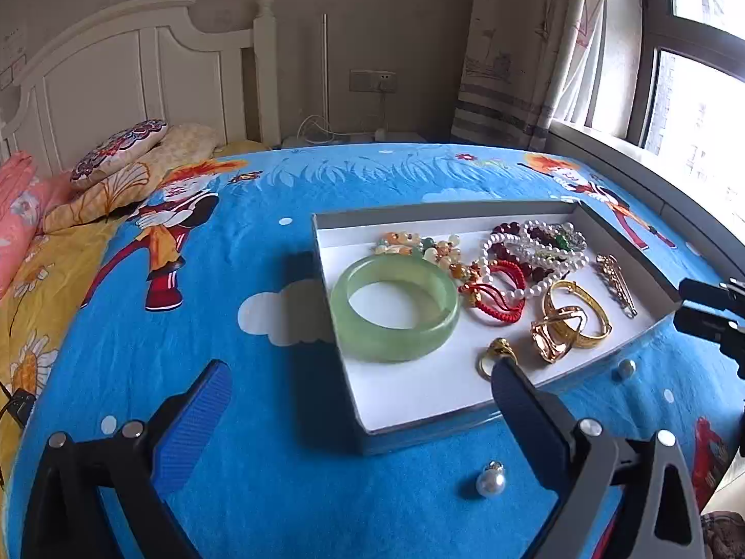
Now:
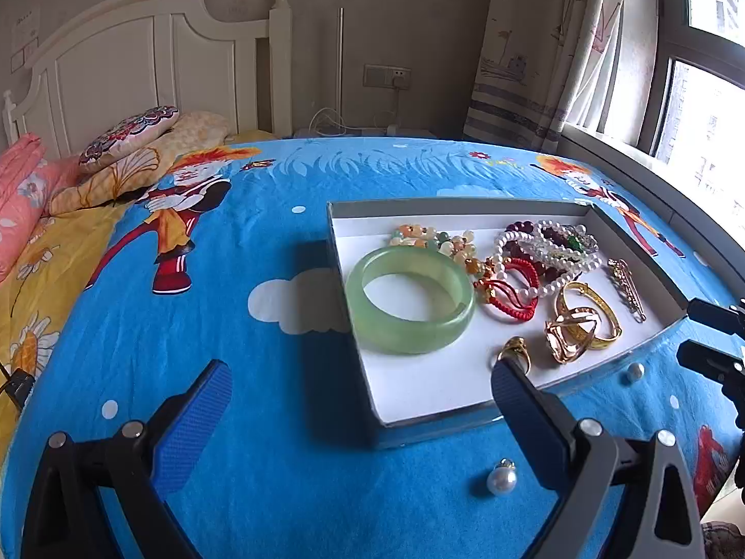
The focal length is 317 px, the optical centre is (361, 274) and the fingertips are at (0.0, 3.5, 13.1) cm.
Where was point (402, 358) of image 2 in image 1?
[387, 365]
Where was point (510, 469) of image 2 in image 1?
[499, 471]
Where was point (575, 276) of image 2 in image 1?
[562, 275]
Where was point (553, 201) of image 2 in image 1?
[540, 200]
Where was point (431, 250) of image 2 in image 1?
[416, 257]
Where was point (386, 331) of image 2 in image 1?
[371, 339]
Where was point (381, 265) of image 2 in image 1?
[366, 274]
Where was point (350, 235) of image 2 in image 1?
[335, 245]
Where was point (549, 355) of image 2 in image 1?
[536, 355]
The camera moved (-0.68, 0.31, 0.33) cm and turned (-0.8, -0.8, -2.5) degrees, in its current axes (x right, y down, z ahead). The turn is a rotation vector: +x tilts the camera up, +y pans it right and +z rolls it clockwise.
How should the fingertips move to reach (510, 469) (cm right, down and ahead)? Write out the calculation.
In image 1: (499, 471)
Lens distortion: too large to triangulate
Depth by eye ~ 10.9 cm
Right of the camera ~ 6.6 cm
Down from the camera ~ 8.6 cm
Offset = (right, down, depth) - fingertips = (6.6, 8.6, 10.9) - (0.0, 3.5, 13.1) = (6.6, 5.1, -2.2) cm
Between the fingers? no
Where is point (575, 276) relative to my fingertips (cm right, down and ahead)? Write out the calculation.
In image 1: (562, 275)
Lens distortion: too large to triangulate
Depth by eye ~ 20.7 cm
Right of the camera ~ 16.7 cm
Down from the camera ~ 0.2 cm
Offset = (right, down, depth) - fingertips = (16.7, 0.2, 20.7) - (0.0, 3.5, 13.1) = (16.7, -3.3, 7.6) cm
Between the fingers? no
